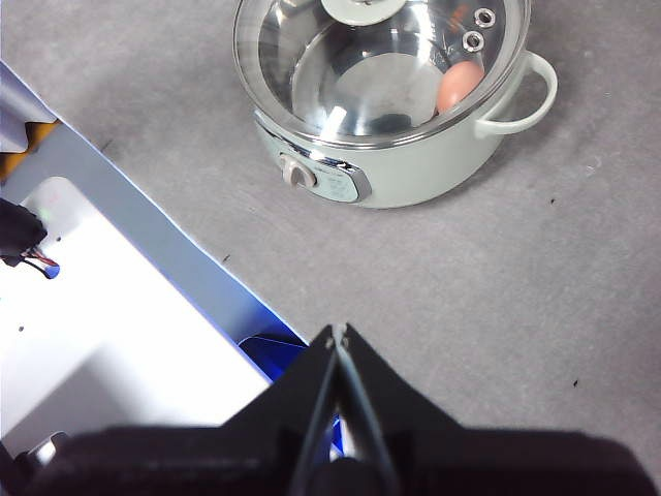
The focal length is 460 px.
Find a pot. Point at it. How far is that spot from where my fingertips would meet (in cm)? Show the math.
Where the fingertips would meet: pixel (338, 336), depth ≈ 13.4 cm
Pot: pixel (403, 166), depth ≈ 37.1 cm
Forward = object depth − fingertip depth = 37.1 − 13.4 = 23.7 cm
Right of the fingertips ≈ 5.2 cm
Down from the fingertips ≈ -8.9 cm
Straight-line distance = √(forward² + right² + down²) = √(23.7² + 5.2² + (-8.9)²) = 25.8 cm
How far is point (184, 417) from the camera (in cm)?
45.2
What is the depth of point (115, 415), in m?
0.464
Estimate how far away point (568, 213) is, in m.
0.440
